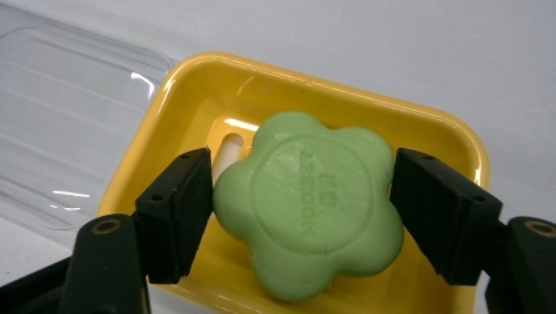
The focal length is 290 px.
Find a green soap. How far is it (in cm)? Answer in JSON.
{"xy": [303, 206], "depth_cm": 8.8}
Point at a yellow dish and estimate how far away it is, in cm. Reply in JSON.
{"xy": [224, 90], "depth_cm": 13.0}
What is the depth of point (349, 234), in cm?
8.5
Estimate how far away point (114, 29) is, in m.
0.171
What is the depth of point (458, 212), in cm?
6.6
